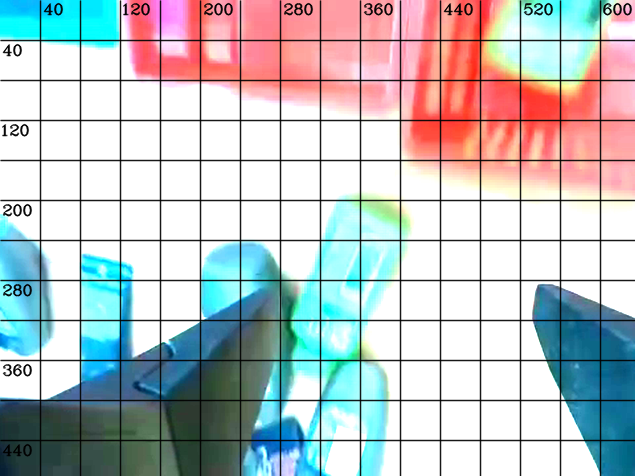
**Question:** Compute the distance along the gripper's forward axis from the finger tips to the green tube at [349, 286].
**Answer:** 8.6 cm

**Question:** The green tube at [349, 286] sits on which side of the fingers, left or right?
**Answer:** left

